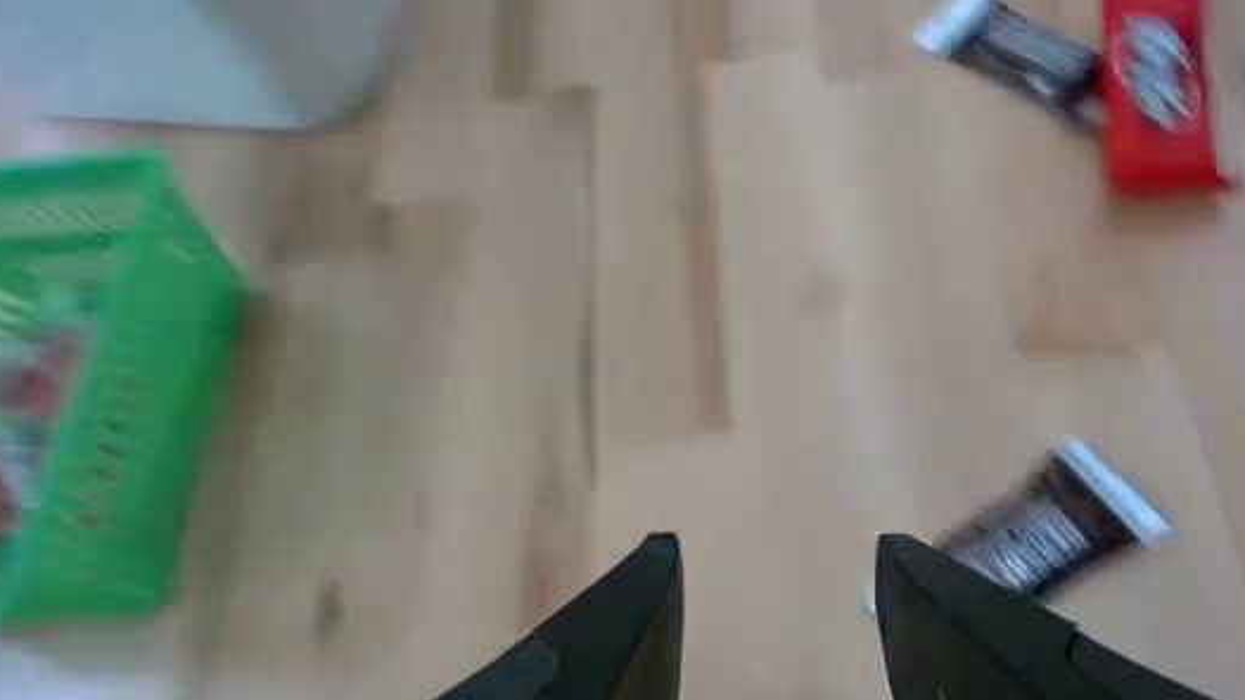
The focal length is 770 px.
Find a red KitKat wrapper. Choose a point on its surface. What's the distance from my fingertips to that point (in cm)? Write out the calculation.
Where the fingertips would meet: pixel (782, 566), depth ≈ 11.0 cm
Red KitKat wrapper: pixel (1160, 160), depth ≈ 23.4 cm
Forward = object depth − fingertip depth = 23.4 − 11.0 = 12.4 cm
Right of the fingertips ≈ 12.8 cm
Down from the fingertips ≈ -10.3 cm
Straight-line distance = √(forward² + right² + down²) = √(12.4² + 12.8² + (-10.3)²) = 20.6 cm
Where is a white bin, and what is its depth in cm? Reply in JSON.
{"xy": [190, 60], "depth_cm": 27.8}
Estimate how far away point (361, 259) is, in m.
0.28
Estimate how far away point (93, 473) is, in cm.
21.2
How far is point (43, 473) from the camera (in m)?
0.20
